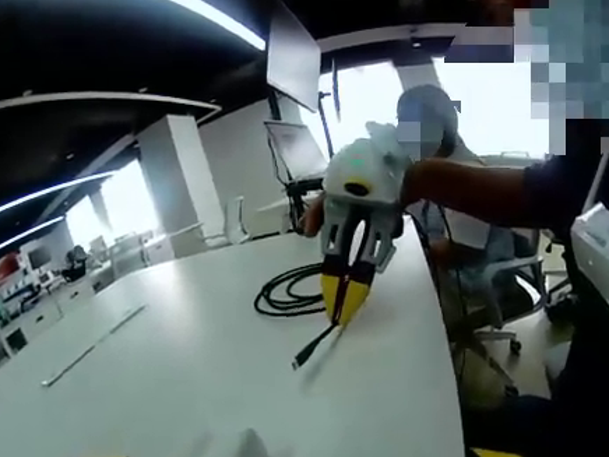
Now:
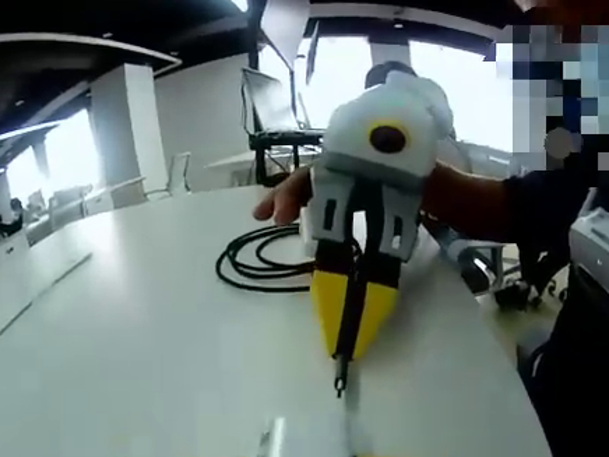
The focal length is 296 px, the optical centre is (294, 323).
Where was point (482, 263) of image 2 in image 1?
[525, 282]
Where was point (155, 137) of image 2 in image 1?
[208, 183]
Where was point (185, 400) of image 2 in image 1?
[194, 415]
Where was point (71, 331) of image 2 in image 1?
[126, 368]
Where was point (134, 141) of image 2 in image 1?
[188, 189]
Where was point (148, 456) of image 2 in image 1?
[163, 449]
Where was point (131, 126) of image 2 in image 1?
[183, 174]
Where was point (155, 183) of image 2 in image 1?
[213, 228]
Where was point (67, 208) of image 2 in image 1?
[129, 255]
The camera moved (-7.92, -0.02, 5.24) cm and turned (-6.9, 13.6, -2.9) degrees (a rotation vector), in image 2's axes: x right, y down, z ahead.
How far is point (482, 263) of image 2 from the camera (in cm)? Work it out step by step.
Same point in image 1: (525, 282)
Lens distortion: too large to triangulate
Depth by eye: about 104.1 cm
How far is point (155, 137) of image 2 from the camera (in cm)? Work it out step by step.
Same point in image 1: (208, 183)
Lens distortion: too large to triangulate
Depth by eye: about 347.3 cm
